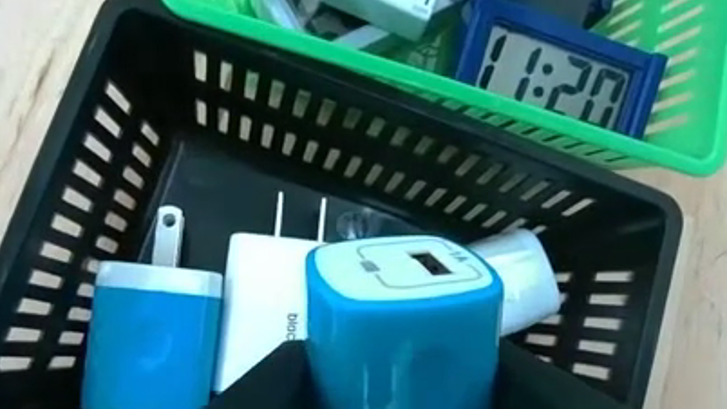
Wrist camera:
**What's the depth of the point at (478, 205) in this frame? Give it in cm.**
18.2

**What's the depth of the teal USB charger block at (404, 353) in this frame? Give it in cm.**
8.3

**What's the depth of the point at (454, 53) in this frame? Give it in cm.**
18.1

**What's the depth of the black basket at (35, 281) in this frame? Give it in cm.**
13.5

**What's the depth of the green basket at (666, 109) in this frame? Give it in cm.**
17.8

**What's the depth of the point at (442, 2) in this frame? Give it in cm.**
19.5

